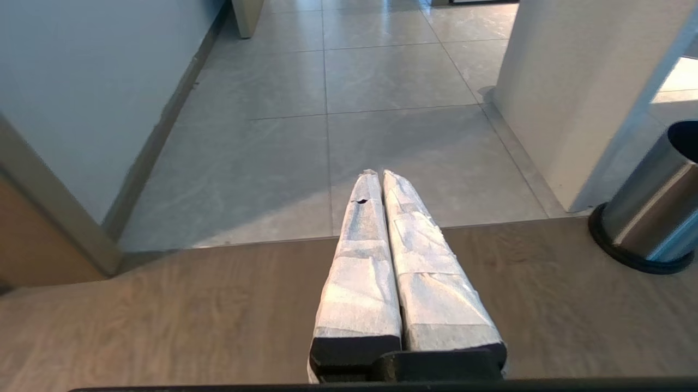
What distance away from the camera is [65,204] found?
767 millimetres

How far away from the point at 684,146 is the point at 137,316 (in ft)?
4.375

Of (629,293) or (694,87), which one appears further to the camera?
(694,87)

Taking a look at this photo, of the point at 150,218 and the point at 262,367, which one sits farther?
the point at 150,218

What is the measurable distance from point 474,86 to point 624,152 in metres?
0.608

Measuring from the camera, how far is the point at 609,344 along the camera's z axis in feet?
2.435

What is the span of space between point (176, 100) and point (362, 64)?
0.845 meters

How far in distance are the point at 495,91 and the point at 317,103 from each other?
28.00 inches

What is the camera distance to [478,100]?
1430 mm

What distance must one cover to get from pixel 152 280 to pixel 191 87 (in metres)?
1.004

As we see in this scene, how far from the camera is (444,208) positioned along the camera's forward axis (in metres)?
1.026

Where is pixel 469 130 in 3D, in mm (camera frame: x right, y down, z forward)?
(446, -258, 1288)

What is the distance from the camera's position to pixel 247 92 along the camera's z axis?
5.043ft

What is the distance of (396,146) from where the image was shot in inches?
48.64

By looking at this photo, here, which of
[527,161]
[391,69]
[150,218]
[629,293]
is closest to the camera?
[629,293]

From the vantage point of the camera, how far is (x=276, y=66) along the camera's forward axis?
1.708m

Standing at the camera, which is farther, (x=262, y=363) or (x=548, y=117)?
(x=548, y=117)

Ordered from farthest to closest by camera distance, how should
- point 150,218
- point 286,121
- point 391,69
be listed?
point 391,69
point 286,121
point 150,218

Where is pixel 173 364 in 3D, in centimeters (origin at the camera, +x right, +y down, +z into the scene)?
(-36.7, 34.5, 74.6)

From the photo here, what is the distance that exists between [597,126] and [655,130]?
0.646m

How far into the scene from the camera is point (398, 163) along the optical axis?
3.848ft

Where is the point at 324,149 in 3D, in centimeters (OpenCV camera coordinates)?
(-7.9, -18.2, 123.9)

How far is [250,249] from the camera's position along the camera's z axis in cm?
94.5
